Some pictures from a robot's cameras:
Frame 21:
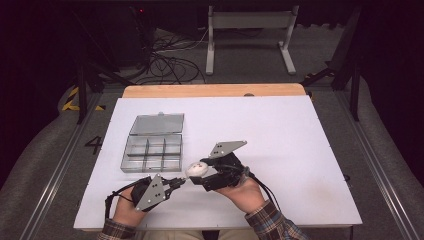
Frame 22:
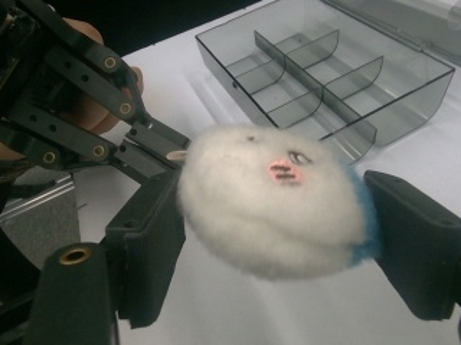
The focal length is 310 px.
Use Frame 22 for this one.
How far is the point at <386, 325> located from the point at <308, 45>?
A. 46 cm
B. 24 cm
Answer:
B
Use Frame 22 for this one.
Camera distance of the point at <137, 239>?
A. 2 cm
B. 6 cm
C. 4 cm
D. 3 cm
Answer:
B
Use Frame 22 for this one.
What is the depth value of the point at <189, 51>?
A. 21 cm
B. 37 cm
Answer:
B
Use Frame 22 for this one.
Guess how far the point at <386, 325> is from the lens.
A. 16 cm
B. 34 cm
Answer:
A
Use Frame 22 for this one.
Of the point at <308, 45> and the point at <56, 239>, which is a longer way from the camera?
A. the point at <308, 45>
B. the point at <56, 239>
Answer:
B
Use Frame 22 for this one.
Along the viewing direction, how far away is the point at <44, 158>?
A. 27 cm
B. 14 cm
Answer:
B
